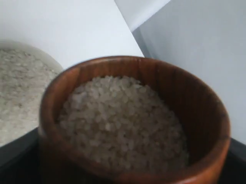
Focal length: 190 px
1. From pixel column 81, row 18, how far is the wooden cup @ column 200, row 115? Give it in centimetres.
Straight line: 30.4 centimetres.
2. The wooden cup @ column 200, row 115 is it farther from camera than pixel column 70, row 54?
no
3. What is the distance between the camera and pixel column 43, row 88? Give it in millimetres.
Close to 221 millimetres.
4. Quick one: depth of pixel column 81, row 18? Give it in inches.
13.5 inches.
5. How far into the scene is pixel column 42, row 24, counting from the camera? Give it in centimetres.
About 29.5 centimetres from the camera.
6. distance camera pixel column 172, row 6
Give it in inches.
Its depth is about 15.1 inches.
